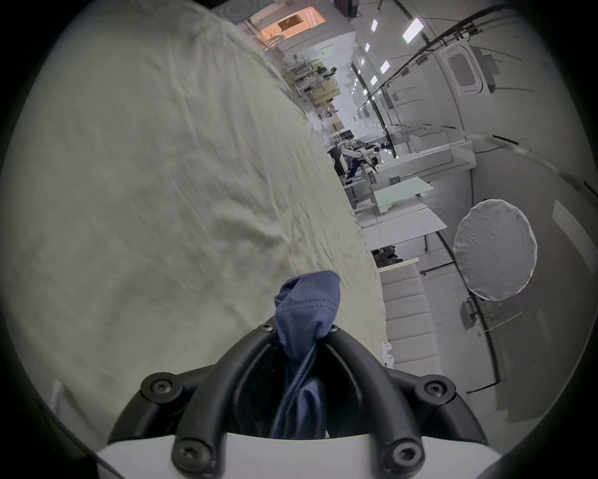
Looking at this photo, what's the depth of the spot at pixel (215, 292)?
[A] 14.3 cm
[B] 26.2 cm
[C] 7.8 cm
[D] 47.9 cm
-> A
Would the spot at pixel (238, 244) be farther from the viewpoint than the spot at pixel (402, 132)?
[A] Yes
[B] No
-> B
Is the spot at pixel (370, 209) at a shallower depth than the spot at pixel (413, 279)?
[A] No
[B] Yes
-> A
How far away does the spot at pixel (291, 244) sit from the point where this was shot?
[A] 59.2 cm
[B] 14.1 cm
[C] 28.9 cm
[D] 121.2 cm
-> C
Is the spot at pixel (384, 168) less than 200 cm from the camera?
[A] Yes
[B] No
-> B
